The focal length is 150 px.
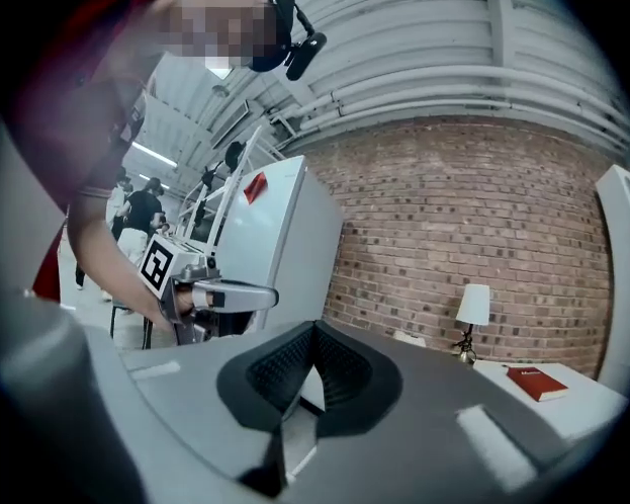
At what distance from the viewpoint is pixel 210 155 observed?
260.9 cm

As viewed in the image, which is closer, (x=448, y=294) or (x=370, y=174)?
(x=448, y=294)

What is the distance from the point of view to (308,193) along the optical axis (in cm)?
69.2

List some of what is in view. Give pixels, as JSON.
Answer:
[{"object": "red book", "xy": [536, 383]}]

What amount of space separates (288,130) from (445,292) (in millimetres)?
2168

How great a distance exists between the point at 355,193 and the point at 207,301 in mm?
1216

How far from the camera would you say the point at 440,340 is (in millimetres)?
608

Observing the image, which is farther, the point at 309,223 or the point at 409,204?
the point at 409,204

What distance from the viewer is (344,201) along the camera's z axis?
1.20 meters

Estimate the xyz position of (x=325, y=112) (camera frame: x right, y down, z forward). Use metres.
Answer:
(0.100, -1.447, 1.250)

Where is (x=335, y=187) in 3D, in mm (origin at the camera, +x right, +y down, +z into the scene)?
(180, -574, 1291)

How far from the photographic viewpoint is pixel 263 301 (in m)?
0.17

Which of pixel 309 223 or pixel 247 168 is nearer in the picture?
pixel 309 223

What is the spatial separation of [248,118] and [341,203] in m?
1.81

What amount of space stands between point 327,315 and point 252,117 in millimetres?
2447

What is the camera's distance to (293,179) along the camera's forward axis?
1.974ft

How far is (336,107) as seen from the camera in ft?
3.77

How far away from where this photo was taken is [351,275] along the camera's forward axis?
1010 millimetres
